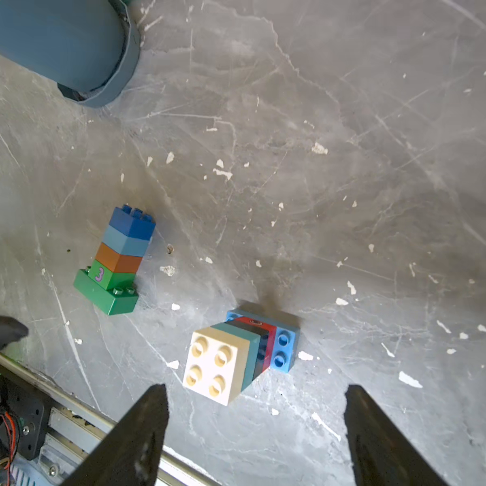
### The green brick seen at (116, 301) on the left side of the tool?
yes

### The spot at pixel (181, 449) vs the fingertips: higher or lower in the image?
lower

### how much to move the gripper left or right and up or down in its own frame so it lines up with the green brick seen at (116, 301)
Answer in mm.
left 139, down 85

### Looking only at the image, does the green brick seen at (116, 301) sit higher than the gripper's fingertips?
yes

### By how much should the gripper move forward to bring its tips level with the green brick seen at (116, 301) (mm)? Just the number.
162

